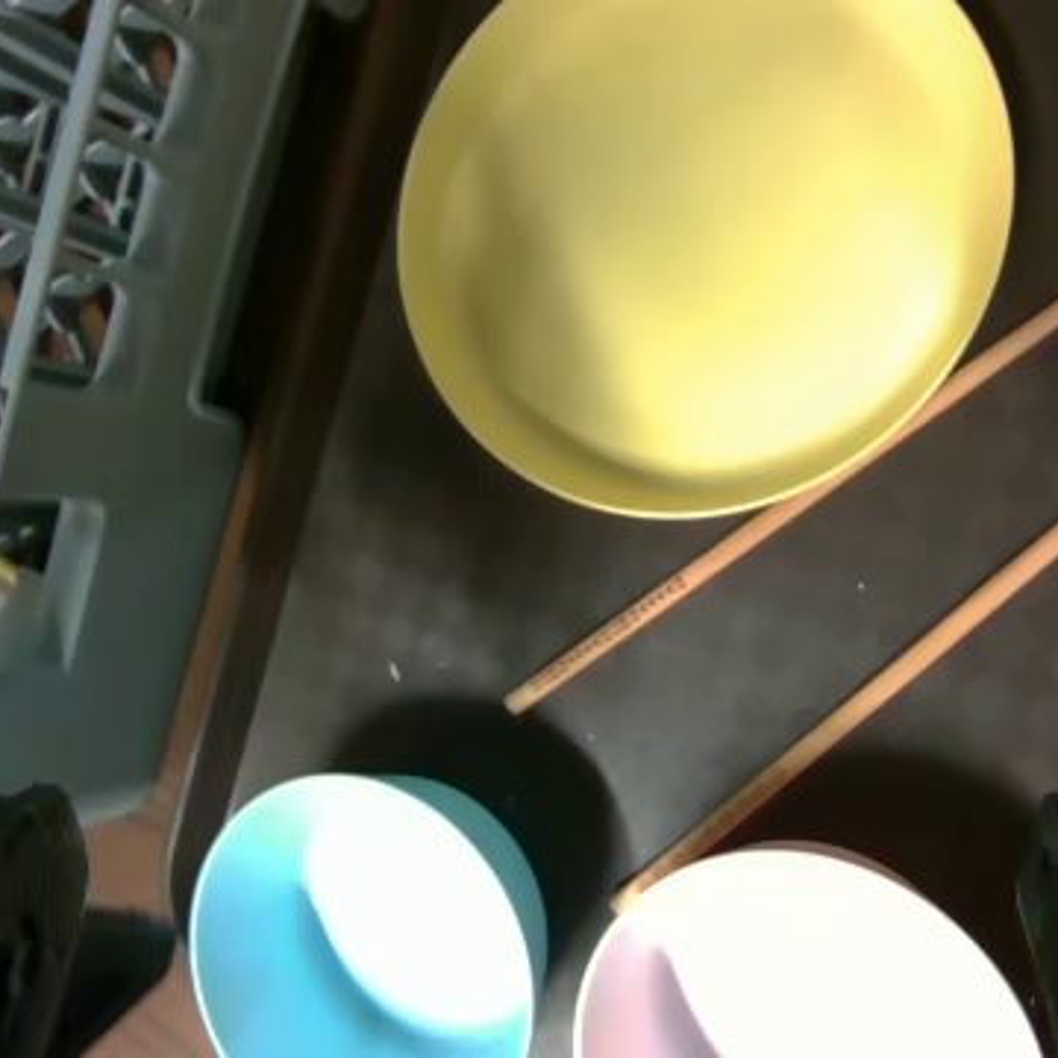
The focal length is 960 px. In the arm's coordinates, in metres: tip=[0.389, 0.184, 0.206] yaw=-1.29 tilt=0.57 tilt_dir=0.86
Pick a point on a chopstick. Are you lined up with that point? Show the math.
Chopstick: at (1041, 553)
Where the gripper would land: (773, 665)
Gap right in the picture ≈ 0.074 m
Gap up in the picture ≈ 0.034 m
Picture right, in the arm's axes = (cos(yaw), sin(yaw)) = (cos(-1.29), sin(-1.29)) = (0.277, -0.961)
Picture up, in the arm's axes = (-sin(yaw), cos(yaw)) = (0.961, 0.277)
Move = gap right × picture right + gap up × picture up = 0.074 × (0.277, -0.961) + 0.034 × (0.961, 0.277) = (0.053, -0.062) m
New position = tip + move = (0.389, 0.184) + (0.053, -0.062) = (0.442, 0.122) m
Distance to move = √(0.053² + (-0.062)²) = 0.082 m
Lined up (within 0.02 m)? 0.082 ≥ 0.02, so no
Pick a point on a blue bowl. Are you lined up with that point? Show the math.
Blue bowl: at (368, 944)
Where the gripper would land: (773, 665)
Gap right in the picture ≈ -0.141 m
Gap up in the picture ≈ -0.105 m
Picture right, in the arm's axes = (cos(yaw), sin(yaw)) = (cos(-1.29), sin(-1.29)) = (0.277, -0.961)
Picture up, in the arm's axes = (-sin(yaw), cos(yaw)) = (0.961, 0.277)
Move = gap right × picture right + gap up × picture up = -0.141 × (0.277, -0.961) + (-0.105) × (0.961, 0.277) = (-0.140, 0.106) m
New position = tip + move = (0.389, 0.184) + (-0.140, 0.106) = (0.249, 0.290) m
Distance to move = √((-0.140)² + 0.106²) = 0.176 m
Lined up (within 0.02 m)? 0.176 ≥ 0.02, so no
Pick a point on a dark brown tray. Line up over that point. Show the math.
Dark brown tray: at (427, 571)
Where the gripper would land: (773, 665)
Gap right in the picture ≈ -0.117 m
Gap up in the picture ≈ 0.027 m
Picture right, in the arm's axes = (cos(yaw), sin(yaw)) = (cos(-1.29), sin(-1.29)) = (0.277, -0.961)
Picture up, in the arm's axes = (-sin(yaw), cos(yaw)) = (0.961, 0.277)
Move = gap right × picture right + gap up × picture up = -0.117 × (0.277, -0.961) + 0.027 × (0.961, 0.277) = (-0.006, 0.120) m
New position = tip + move = (0.389, 0.184) + (-0.006, 0.120) = (0.383, 0.304) m
Distance to move = √((-0.006)² + 0.120²) = 0.120 m
Lined up before moving (within 0.02 m)? 0.120 ≥ 0.02, so no
